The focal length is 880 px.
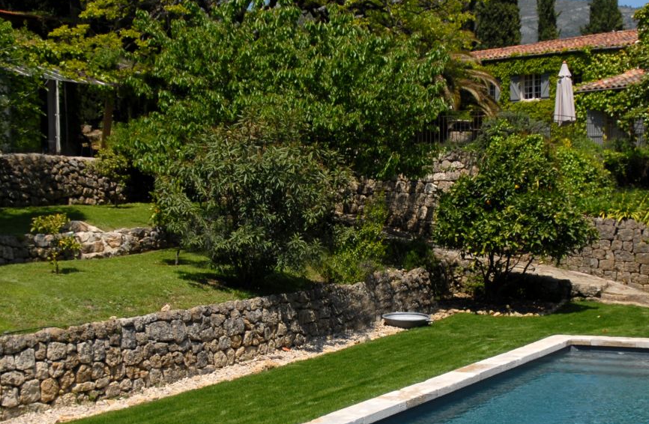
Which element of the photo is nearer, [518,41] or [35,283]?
[35,283]

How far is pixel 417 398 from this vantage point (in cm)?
1137

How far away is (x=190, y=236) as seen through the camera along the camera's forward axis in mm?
15185

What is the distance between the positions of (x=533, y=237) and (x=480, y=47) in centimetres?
3121

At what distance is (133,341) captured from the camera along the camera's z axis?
488 inches

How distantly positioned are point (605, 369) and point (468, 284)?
669cm

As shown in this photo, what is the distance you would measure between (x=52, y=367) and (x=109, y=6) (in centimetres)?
1927

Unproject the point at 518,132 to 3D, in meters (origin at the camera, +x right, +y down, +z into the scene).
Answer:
(5.37, -2.18, 24.39)

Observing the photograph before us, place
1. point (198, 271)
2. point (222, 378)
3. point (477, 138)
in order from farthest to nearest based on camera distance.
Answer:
point (477, 138), point (198, 271), point (222, 378)

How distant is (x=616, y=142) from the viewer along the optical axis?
27.5 meters

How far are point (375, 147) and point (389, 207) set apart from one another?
729 cm

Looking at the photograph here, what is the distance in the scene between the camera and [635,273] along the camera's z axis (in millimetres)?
20694

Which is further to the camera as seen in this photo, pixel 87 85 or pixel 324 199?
pixel 87 85

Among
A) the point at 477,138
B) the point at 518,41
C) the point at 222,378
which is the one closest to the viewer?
the point at 222,378

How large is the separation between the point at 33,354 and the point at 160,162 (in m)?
6.17

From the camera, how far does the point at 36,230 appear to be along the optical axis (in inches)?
713

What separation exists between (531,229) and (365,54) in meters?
4.90

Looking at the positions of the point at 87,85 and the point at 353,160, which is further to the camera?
the point at 87,85

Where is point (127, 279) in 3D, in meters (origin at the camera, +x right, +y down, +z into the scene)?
(-3.27, 1.13, 14.68)

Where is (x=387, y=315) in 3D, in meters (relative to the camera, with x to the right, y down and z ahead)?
(1.28, 2.12, 17.83)

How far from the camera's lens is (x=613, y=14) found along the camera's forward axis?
55677 millimetres

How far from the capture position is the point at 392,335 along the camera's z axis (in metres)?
16.9

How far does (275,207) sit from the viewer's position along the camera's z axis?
1502 centimetres
